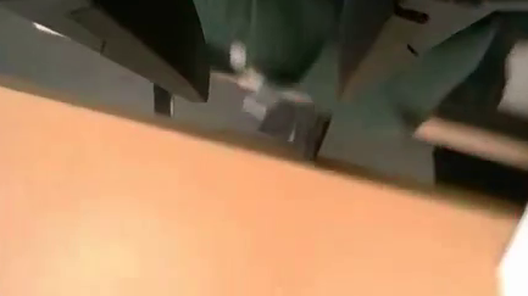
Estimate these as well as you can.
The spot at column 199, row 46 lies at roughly 9.9 centimetres from the camera.
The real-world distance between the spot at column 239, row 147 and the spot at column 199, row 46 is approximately 30.1 centimetres.
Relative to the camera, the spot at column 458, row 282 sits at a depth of 39.9 centimetres.
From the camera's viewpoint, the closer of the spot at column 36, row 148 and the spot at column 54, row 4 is the spot at column 54, row 4.
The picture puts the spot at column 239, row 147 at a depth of 40.0 centimetres.
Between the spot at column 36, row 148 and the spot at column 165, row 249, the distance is 18.4 centimetres.
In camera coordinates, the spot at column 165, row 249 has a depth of 50.8 centimetres.
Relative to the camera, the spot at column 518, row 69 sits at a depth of 29.2 centimetres.
